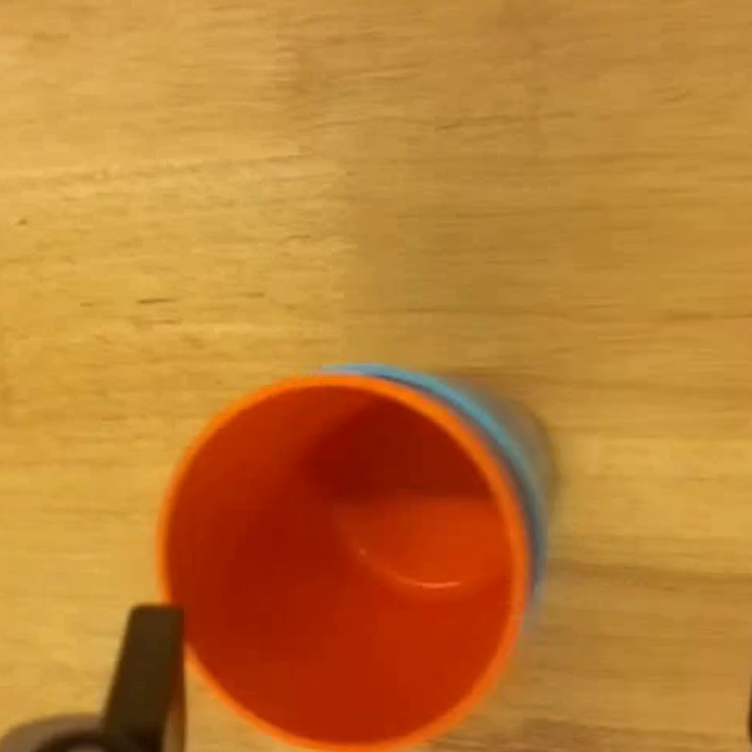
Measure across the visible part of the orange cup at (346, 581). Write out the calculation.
Physical span ≈ 8.5 cm
Edge pixels: (323, 749), (377, 366)
Apparent span = √((377 − 323)² + (749 − 366)²) = 387 px
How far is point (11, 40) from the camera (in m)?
0.34
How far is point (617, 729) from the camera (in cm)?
32.2
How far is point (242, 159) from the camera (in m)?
0.32
